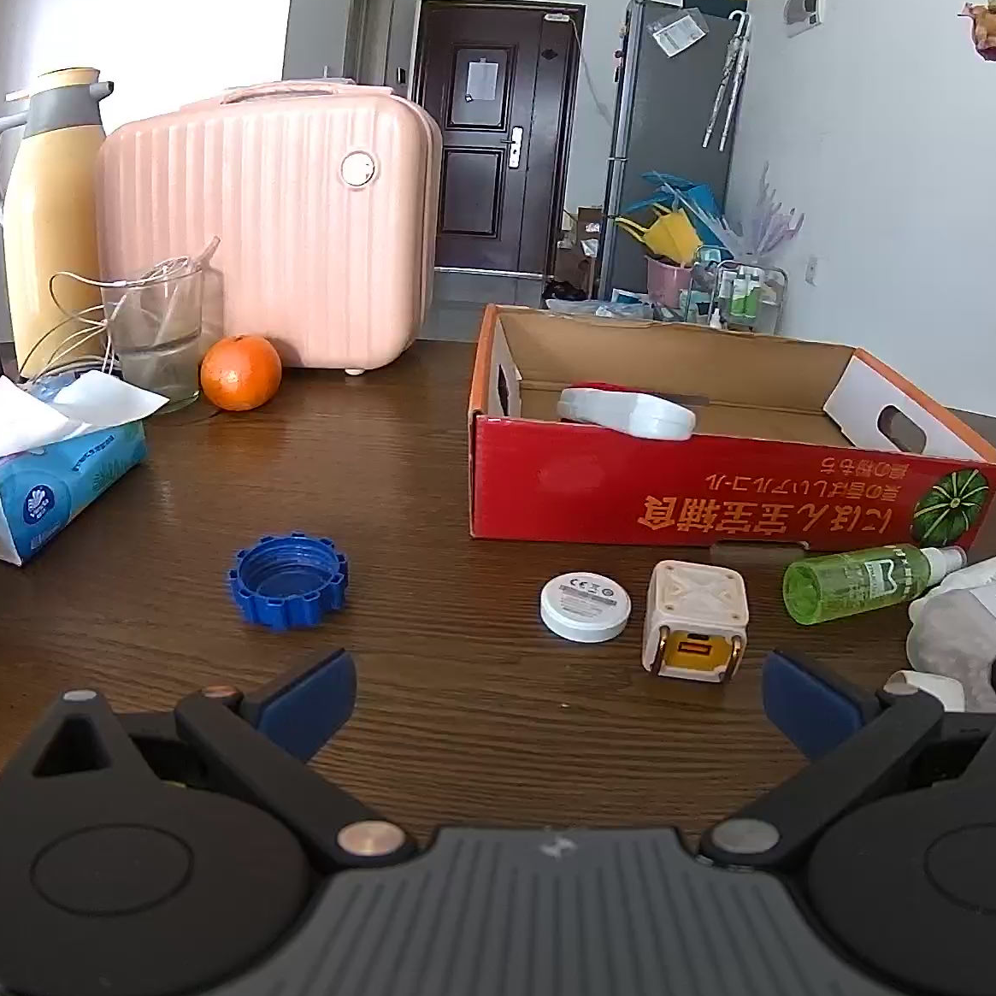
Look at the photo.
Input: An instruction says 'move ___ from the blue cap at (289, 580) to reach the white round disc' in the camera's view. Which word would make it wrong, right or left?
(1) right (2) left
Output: 2
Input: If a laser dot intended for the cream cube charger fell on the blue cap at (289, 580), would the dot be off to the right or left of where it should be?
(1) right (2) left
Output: 2
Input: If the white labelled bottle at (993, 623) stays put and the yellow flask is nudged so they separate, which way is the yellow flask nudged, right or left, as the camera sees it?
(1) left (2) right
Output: 1
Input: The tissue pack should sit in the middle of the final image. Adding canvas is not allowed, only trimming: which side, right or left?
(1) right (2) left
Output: 1
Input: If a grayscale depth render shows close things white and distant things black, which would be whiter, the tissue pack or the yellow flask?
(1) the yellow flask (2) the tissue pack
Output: 2
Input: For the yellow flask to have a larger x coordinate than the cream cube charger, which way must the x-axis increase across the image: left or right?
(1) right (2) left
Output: 2
